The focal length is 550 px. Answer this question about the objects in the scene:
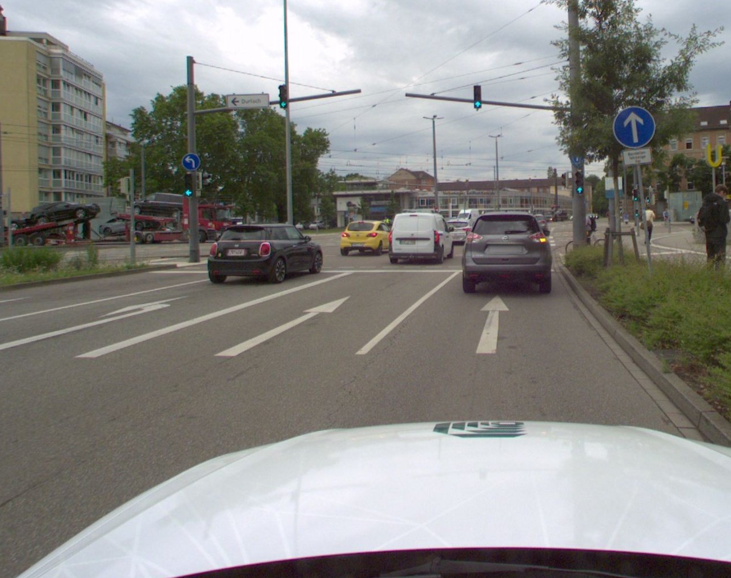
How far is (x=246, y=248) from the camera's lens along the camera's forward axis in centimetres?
1304

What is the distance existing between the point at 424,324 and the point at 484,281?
3.07 metres

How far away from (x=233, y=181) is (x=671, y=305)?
80.5m

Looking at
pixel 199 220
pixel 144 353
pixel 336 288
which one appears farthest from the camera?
pixel 199 220

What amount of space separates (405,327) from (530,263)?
3.43 m

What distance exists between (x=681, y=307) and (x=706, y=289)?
1150 mm

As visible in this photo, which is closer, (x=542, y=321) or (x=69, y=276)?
(x=542, y=321)

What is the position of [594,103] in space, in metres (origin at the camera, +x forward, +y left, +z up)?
(10.00, -4.53, 3.60)

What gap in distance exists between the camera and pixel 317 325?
27.5 feet

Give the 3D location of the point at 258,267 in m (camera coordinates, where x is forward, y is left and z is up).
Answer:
(13.11, 2.23, 0.52)

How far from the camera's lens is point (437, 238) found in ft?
59.3

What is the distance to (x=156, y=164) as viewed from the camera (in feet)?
245

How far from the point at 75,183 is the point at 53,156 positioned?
4.75 m

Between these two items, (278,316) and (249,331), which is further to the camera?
(278,316)

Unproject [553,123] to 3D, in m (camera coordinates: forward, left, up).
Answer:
(11.65, -4.27, 3.66)

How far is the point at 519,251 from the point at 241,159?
71214 millimetres

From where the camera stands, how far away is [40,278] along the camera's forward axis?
579 inches

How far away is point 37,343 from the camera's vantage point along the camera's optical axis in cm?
793

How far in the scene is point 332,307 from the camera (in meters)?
10.0

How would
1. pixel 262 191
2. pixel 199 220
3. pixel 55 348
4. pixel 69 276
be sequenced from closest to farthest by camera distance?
pixel 55 348, pixel 69 276, pixel 199 220, pixel 262 191

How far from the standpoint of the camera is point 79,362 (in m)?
6.84

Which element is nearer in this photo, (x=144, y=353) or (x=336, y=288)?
(x=144, y=353)

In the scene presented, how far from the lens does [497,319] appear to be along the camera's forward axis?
829 cm
